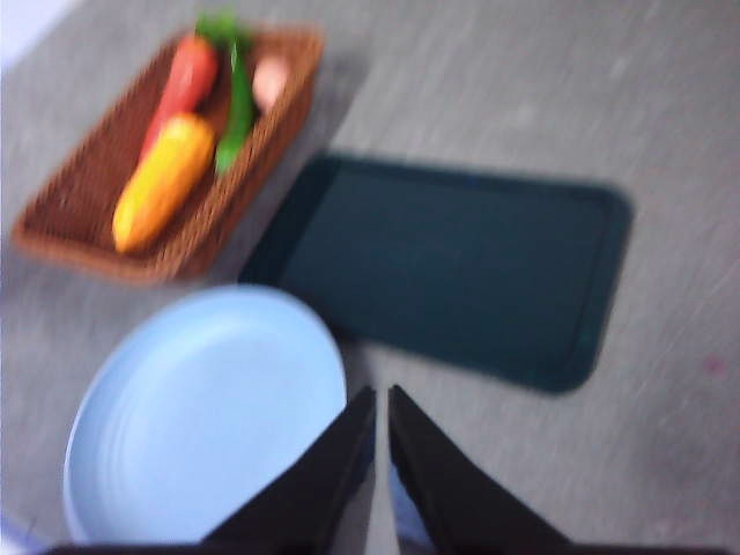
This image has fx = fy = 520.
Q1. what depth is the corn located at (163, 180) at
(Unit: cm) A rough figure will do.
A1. Looks like 45 cm.

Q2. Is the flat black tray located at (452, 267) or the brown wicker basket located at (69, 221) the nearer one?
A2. It's the flat black tray.

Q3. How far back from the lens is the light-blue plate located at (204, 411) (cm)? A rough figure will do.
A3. I'd say 37 cm.

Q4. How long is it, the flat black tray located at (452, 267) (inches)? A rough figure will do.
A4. Probably 11 in.

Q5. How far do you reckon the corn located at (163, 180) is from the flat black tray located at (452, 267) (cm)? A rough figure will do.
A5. It comes to 26 cm.

